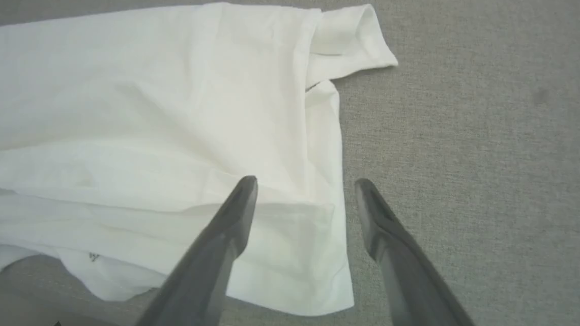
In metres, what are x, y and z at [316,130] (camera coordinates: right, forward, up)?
(0.017, 0.162, 0.021)

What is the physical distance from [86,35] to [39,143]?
0.312ft

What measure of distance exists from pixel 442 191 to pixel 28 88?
317 millimetres

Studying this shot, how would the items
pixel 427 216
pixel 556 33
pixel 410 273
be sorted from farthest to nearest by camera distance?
pixel 556 33 → pixel 427 216 → pixel 410 273

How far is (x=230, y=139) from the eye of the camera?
6.25 inches

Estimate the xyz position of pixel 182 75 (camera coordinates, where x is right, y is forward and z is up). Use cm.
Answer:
(-7.3, 17.2, 6.0)

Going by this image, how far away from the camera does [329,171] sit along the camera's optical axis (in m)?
0.15

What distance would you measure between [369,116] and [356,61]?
4.5cm

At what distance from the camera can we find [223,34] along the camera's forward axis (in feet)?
0.59

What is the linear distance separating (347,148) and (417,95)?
6.3 centimetres

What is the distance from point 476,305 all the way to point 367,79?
0.15 meters

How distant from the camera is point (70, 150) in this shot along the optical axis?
0.17m

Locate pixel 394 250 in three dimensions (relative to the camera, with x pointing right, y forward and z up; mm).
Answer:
(31, 73, -26)

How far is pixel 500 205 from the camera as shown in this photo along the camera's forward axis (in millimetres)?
146

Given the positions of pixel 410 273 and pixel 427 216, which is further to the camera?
pixel 427 216

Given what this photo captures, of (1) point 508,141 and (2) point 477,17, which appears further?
(2) point 477,17

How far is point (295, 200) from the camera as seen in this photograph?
0.15 m

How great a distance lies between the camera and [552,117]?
15.8 cm

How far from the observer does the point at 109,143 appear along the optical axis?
0.17 m

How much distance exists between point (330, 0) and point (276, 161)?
6.05 inches

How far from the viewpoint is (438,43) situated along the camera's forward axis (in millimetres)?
183

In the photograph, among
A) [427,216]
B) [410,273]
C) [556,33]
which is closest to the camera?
[410,273]

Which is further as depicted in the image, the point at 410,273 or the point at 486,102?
the point at 486,102
